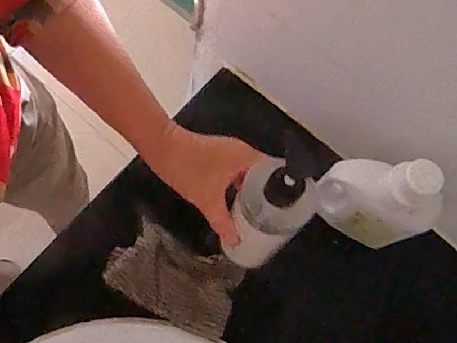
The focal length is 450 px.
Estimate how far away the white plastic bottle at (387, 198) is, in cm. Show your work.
Edges: (319, 204), (442, 203)
Real span ≈ 13.4 cm
Span in the image = √((442 − 319)² + (204 − 203)²) = 123 px
Depth = focal length × real span / span in the image = 450 × 13.4 / 123 = 49.0 cm
